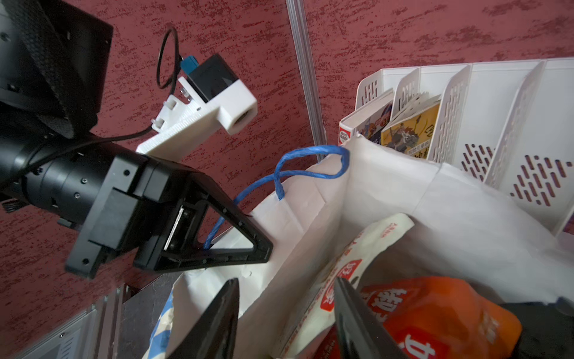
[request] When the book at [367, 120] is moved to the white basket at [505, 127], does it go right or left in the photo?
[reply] right
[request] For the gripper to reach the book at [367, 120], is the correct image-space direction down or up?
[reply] up
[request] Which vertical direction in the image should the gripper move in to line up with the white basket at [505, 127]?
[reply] up
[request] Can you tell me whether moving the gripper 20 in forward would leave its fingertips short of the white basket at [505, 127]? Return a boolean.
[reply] false
